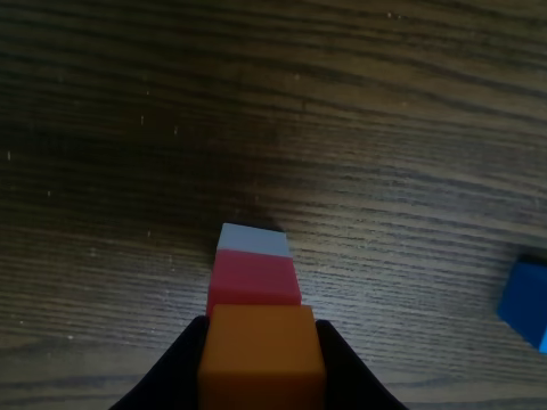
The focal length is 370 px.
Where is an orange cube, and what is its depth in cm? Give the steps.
Location: (261, 371)
Endpoints: (202, 357), (321, 357)
Span in the image = 321 - 202 = 119 px
Actual span: about 2.5 cm
Depth = focal length * actual span / span in the image = 370 * 2.5 / 119 = 7.8 cm
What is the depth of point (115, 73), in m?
0.135
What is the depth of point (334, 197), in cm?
14.8
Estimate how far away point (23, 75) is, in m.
0.135
